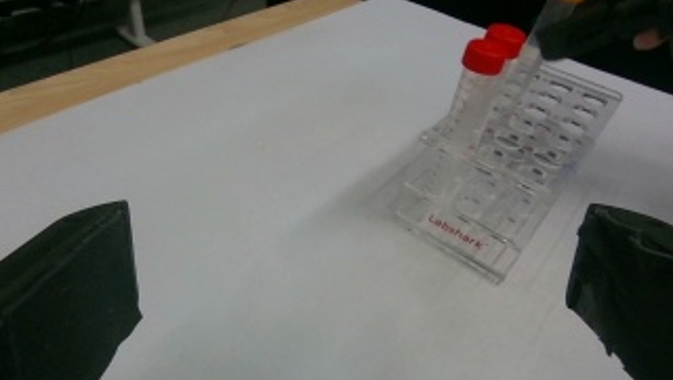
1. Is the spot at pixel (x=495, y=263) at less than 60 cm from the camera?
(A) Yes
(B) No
A
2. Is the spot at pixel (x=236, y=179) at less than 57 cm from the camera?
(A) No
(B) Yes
B
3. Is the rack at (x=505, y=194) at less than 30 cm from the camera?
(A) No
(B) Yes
B
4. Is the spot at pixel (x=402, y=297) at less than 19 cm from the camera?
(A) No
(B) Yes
A
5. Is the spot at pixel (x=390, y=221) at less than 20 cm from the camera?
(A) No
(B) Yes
A
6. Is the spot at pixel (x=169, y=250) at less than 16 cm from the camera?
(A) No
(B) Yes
A
